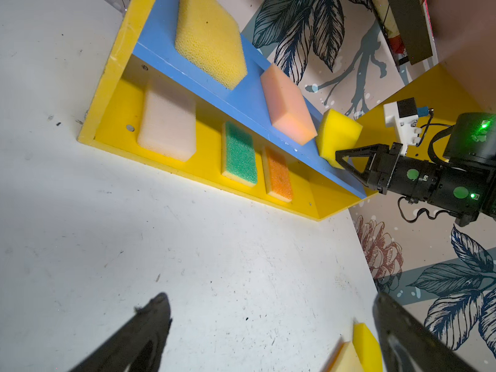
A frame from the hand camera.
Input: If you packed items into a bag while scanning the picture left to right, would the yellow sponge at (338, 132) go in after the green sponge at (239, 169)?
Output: yes
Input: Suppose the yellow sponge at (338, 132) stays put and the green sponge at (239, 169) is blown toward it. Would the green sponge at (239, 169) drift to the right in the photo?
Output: yes
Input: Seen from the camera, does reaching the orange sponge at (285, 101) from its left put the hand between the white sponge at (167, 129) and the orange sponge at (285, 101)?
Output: yes
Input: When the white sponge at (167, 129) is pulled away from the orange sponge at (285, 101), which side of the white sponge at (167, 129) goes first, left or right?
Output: left
